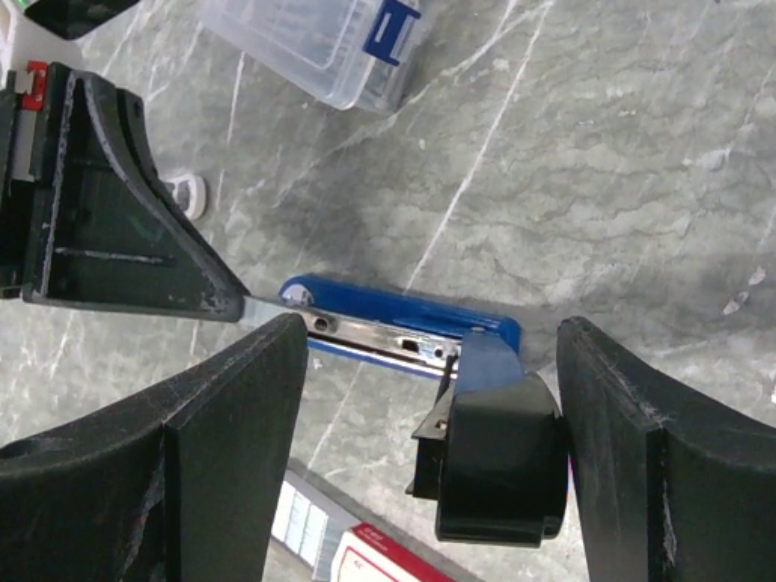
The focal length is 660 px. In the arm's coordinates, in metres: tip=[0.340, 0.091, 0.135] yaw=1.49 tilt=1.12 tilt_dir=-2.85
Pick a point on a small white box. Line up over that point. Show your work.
Small white box: pixel (384, 581)
Where the gripper would land: (642, 330)
Offset right in the image ~ -0.115 m
Offset up in the image ~ -0.112 m
Image right, in the arm's axes = (cos(yaw), sin(yaw)) = (cos(1.49), sin(1.49)) = (0.081, 0.997)
Image up, in the arm's axes = (-sin(yaw), cos(yaw)) = (-0.997, 0.081)
Move = offset right * image right + offset up * image up = -0.115 * (0.081, 0.997) + (-0.112) * (-0.997, 0.081) = (0.102, -0.124) m
New position = tip + move = (0.340, 0.091) + (0.102, -0.124) = (0.442, -0.033) m
Distance to move = sqrt(0.102**2 + (-0.124)**2) = 0.161 m
Already lined up (within 0.02 m)? 0.161 >= 0.02, so no
